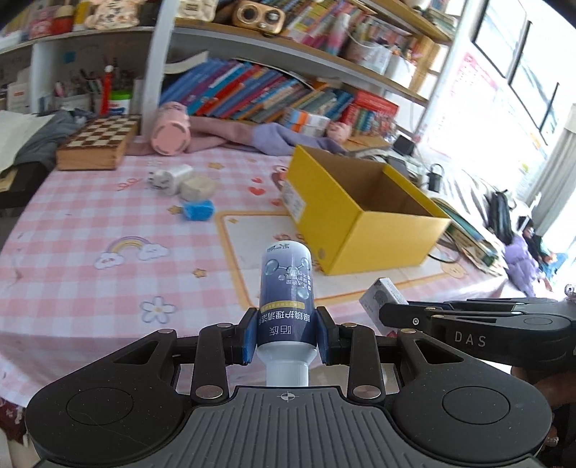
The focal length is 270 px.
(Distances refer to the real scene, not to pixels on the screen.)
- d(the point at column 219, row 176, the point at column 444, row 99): 54.7 inches
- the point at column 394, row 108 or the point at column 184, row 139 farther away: The point at column 394, row 108
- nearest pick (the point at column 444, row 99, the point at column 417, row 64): The point at column 417, row 64
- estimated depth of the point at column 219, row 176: 21.1 inches
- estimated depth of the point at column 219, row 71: 25.3 inches
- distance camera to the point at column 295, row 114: 29.6 inches
